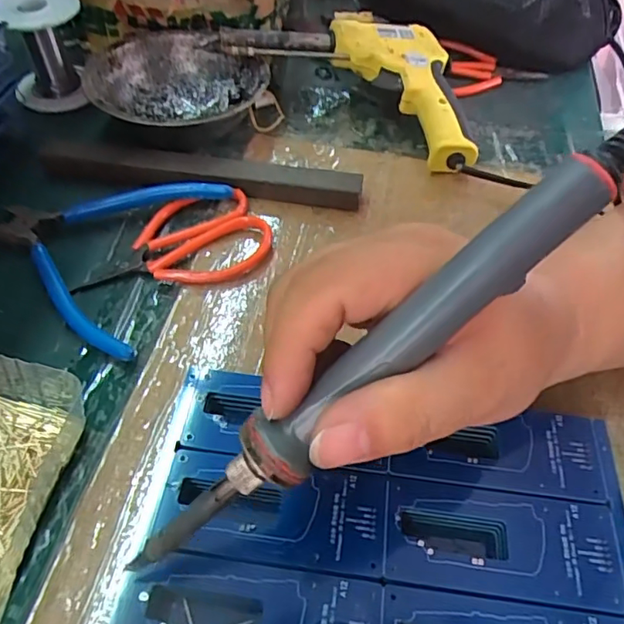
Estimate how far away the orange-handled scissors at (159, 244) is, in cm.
33.2
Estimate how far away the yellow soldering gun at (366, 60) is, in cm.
42.5
